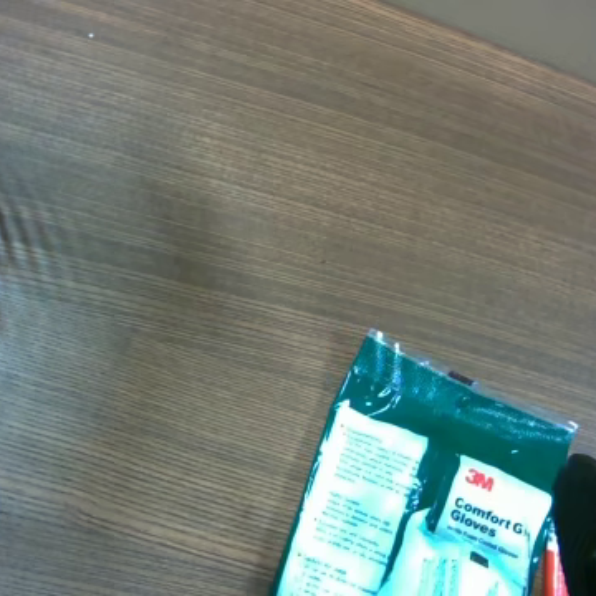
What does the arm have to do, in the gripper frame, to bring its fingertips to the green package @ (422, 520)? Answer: Right: 78mm, then down: 156mm, then forward: 130mm
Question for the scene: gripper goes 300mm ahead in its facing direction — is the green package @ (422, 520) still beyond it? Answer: No
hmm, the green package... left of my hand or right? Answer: Right
